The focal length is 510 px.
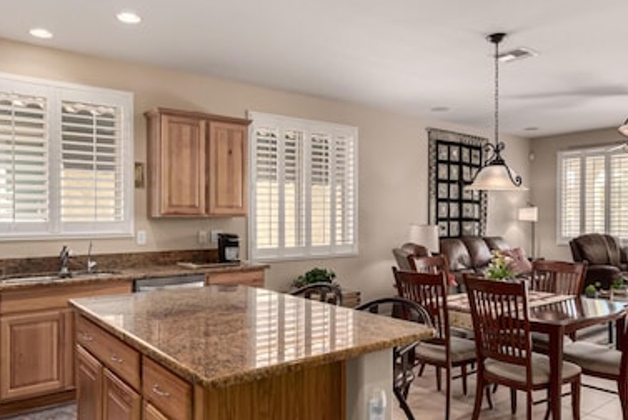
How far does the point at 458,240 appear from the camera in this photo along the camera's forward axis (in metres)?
7.12

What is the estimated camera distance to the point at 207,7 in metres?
3.43

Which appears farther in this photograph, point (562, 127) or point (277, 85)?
point (562, 127)

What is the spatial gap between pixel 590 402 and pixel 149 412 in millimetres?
3412

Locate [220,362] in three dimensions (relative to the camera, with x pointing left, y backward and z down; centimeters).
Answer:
(29, -157, 47)

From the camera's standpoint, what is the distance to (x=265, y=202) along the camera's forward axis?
18.2ft

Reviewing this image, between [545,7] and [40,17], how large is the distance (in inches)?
134

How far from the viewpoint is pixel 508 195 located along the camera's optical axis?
873 cm

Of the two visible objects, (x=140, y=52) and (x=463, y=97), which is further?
(x=463, y=97)

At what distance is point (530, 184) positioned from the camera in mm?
9144

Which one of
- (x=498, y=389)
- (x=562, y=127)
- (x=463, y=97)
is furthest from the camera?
(x=562, y=127)

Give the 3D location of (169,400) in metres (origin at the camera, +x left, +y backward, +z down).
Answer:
(0.49, -1.69, 0.64)

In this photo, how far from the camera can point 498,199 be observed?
8543mm

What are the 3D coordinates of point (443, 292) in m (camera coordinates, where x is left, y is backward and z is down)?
(-0.86, -3.37, 0.55)

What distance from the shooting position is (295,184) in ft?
19.1

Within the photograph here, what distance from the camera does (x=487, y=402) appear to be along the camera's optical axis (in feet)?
12.4

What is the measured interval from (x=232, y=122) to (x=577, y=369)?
3494 mm

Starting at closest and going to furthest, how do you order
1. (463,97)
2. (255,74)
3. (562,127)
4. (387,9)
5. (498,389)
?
(387,9), (498,389), (255,74), (463,97), (562,127)

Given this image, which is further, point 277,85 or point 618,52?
point 277,85

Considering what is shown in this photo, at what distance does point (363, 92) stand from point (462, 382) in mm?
3285

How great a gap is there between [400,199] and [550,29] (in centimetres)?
343

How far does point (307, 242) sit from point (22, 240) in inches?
115

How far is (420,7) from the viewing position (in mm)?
3430
